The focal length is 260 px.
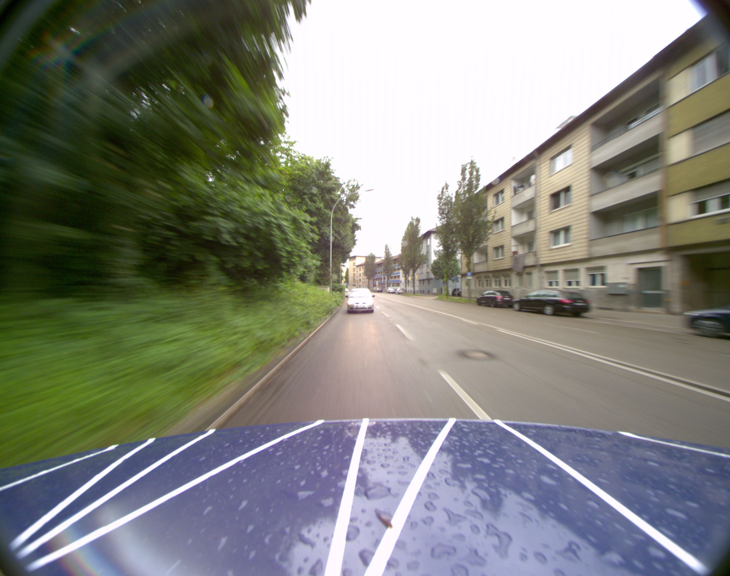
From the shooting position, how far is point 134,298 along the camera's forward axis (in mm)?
5587

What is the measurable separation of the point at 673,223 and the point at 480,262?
2039cm

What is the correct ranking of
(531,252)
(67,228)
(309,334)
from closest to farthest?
(67,228) → (309,334) → (531,252)

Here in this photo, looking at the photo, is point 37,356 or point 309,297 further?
point 309,297

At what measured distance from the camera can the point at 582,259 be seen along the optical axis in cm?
1747

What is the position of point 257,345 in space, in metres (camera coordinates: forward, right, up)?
(5.01, -2.12, -1.08)

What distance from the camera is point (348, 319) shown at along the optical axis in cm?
1363

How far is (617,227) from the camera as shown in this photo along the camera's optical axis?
1636 cm

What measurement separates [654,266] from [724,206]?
346 cm

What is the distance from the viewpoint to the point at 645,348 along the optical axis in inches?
294

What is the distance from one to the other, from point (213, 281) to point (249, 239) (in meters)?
1.72

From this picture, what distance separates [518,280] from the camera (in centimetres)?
2490

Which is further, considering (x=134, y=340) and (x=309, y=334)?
(x=309, y=334)

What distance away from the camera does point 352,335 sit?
8894mm

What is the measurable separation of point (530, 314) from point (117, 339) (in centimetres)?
1900

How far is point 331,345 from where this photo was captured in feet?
24.7

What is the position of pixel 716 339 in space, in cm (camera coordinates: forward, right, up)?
(787, 1074, -149)

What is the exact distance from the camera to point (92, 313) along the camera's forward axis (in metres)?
4.37

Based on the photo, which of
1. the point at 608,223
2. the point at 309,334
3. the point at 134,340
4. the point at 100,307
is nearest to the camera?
the point at 134,340

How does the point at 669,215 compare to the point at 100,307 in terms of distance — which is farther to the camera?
the point at 669,215

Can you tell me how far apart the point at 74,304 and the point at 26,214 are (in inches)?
57.4

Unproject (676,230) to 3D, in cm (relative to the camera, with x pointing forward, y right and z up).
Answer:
(1239, 1501, 293)

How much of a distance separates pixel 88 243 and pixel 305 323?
569cm
